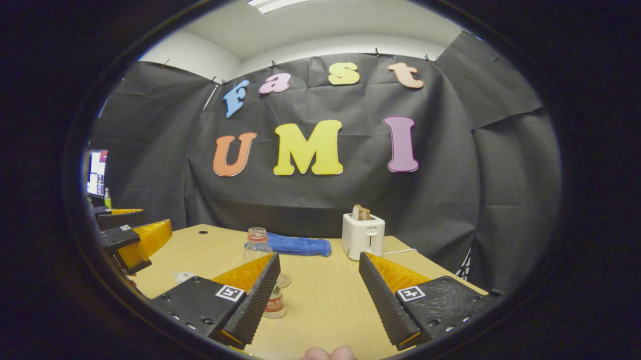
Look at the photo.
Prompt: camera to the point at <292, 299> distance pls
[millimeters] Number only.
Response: 282

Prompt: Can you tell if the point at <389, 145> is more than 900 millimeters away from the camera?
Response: No

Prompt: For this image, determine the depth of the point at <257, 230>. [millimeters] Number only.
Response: 224

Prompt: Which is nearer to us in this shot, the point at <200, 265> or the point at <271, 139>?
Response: point at <200, 265>

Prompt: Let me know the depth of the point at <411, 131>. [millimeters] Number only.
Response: 669

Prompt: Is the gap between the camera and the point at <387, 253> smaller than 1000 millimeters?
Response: Yes

